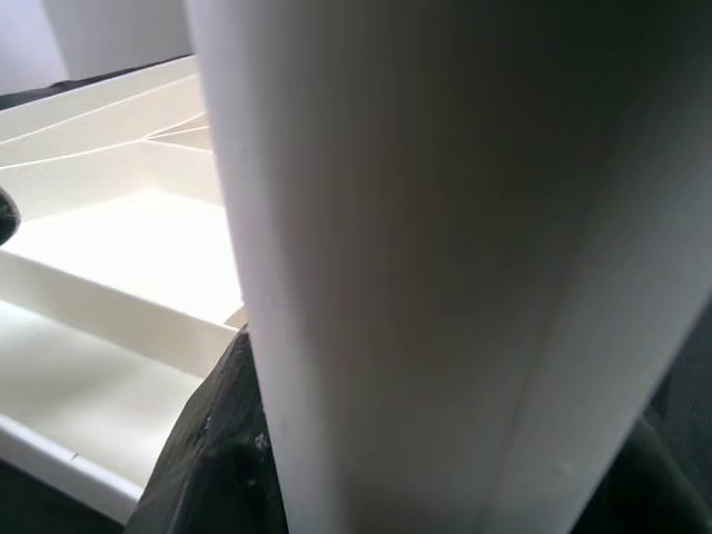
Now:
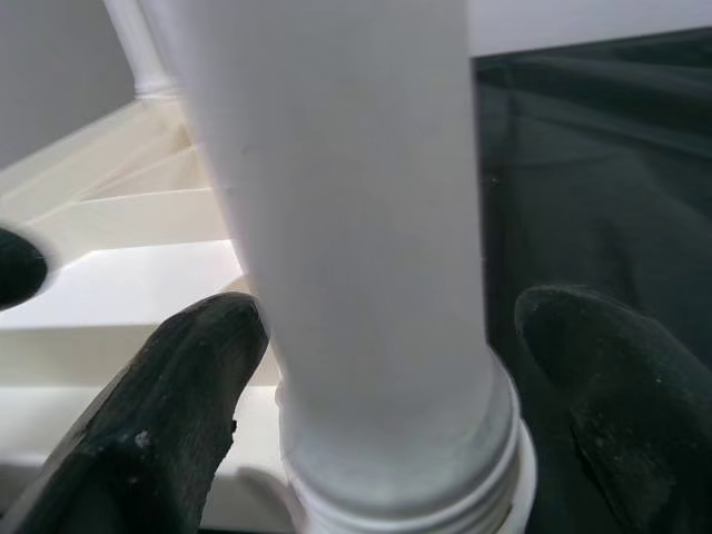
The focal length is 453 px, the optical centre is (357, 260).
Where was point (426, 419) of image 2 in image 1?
out of view
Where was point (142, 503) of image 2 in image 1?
on the gripper
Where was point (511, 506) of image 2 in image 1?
out of view
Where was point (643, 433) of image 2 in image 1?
on the gripper
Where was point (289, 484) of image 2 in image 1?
out of view
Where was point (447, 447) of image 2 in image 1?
out of view
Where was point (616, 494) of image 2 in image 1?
on the gripper
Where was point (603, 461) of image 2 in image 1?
on the gripper
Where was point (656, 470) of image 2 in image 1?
on the gripper
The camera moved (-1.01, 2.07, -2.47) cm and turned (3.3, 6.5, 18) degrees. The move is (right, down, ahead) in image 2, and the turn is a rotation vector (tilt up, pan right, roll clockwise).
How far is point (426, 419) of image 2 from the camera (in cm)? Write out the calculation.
Match in image 1: out of view, so can't triangulate
Depth ≈ 8.2 cm
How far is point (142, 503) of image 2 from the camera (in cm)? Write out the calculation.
Match in image 1: it moves with the camera, so can't triangulate
Depth ≈ 5.6 cm
